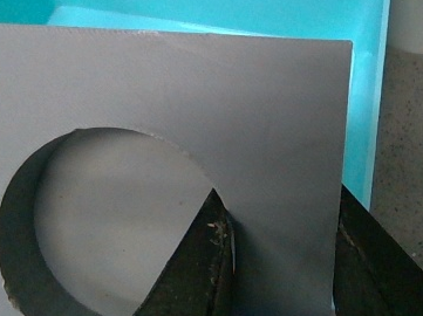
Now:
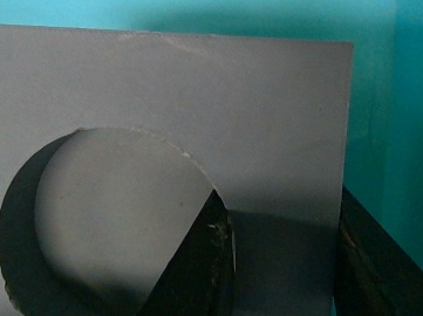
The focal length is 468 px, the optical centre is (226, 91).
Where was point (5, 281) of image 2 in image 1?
moved
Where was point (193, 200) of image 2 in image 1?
moved
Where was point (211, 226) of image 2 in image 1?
on the gripper
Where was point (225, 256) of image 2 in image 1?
on the gripper
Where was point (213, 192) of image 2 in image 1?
on the gripper
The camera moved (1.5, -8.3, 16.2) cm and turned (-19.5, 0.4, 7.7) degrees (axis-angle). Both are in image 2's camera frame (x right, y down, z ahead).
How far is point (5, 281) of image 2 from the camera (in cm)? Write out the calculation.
Same point in image 1: it moved, so can't triangulate
Depth by eye ~ 9.4 cm
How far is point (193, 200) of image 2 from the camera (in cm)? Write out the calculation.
Same point in image 1: it moved, so can't triangulate
Depth by eye ~ 9.9 cm
